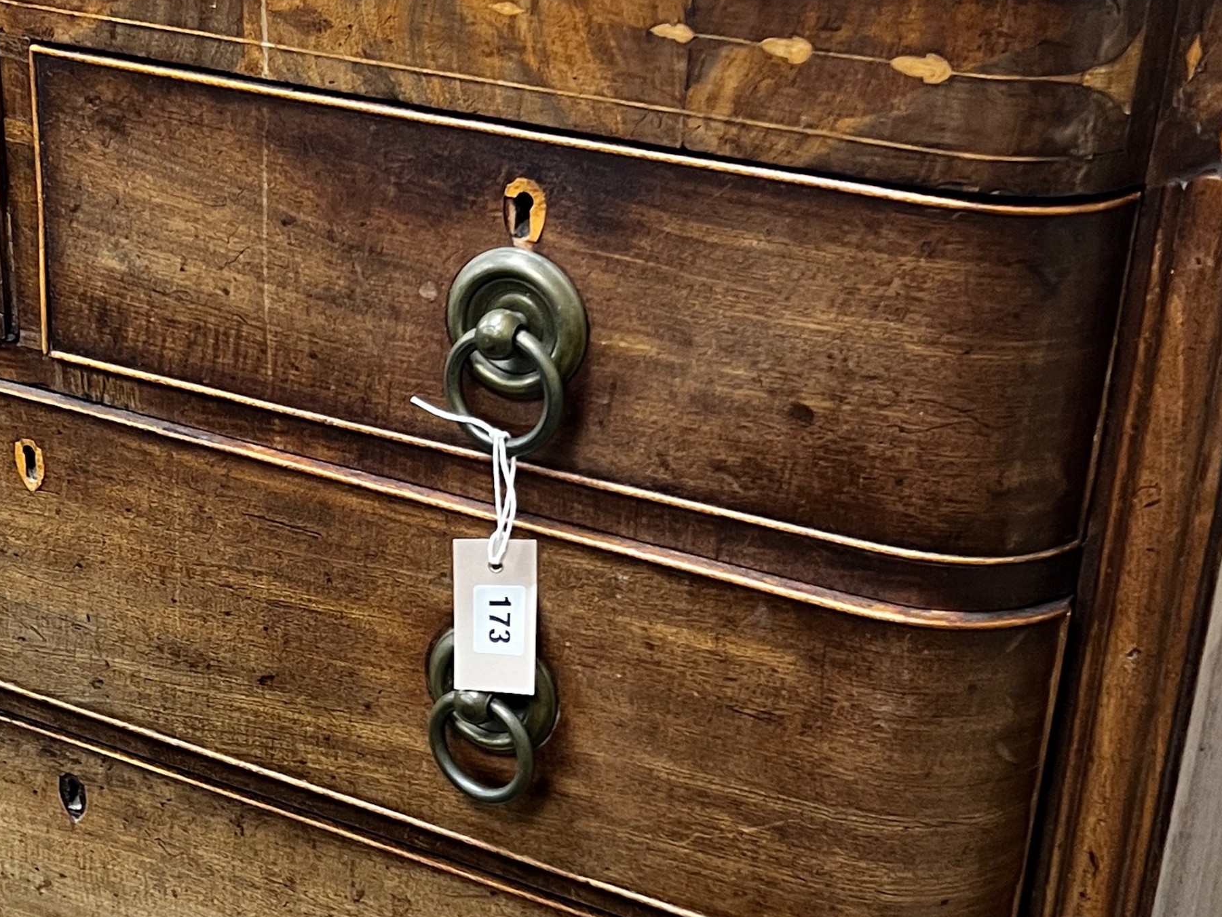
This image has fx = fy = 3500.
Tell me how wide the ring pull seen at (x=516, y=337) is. Side to side, the width of the ring pull seen at (x=516, y=337) is about 0.07 meters.
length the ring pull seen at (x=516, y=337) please The longest visible dimension of the ring pull seen at (x=516, y=337) is 0.10 meters.
